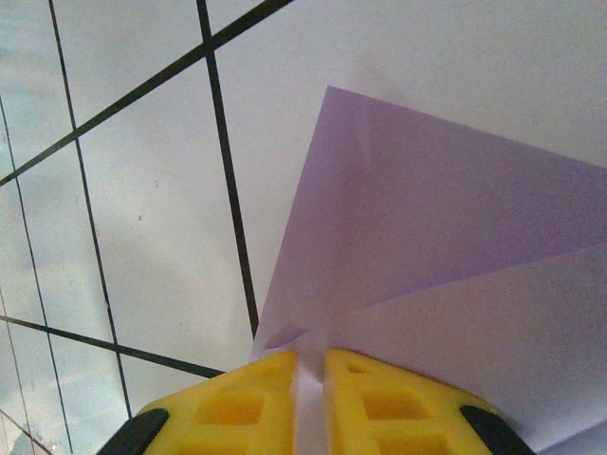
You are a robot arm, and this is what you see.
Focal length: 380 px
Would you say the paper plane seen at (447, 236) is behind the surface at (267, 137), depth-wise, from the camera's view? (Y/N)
N
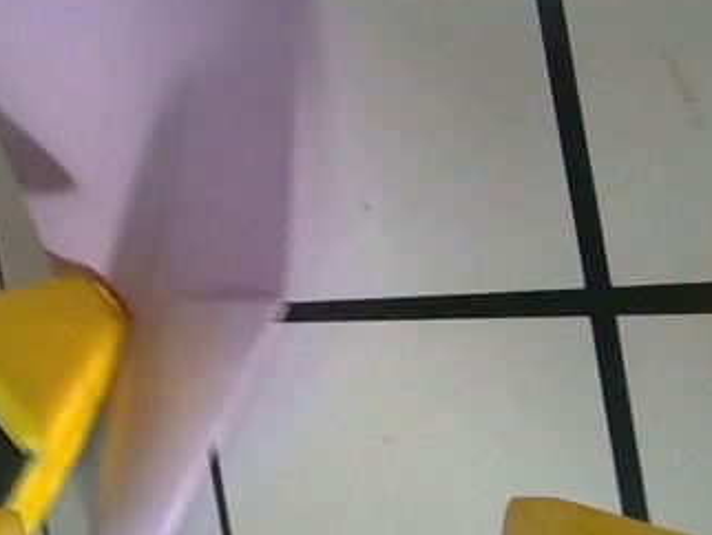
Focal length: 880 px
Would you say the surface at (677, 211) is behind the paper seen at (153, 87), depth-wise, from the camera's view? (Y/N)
N
